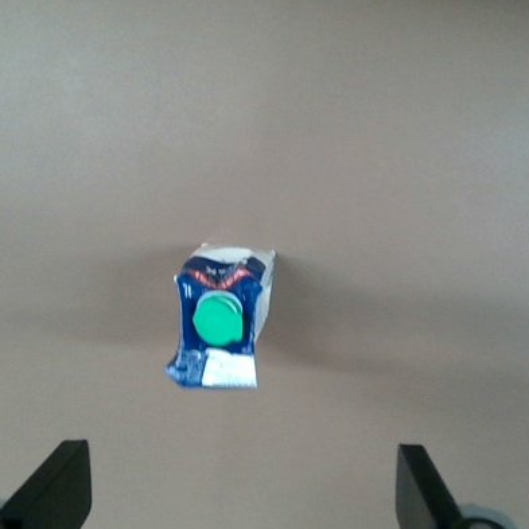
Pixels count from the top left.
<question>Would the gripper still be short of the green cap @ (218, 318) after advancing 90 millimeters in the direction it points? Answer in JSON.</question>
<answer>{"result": true}</answer>
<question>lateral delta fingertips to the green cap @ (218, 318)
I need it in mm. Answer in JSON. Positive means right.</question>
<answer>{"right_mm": -31}</answer>
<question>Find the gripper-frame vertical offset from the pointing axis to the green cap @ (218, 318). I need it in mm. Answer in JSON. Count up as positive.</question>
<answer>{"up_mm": 3}</answer>
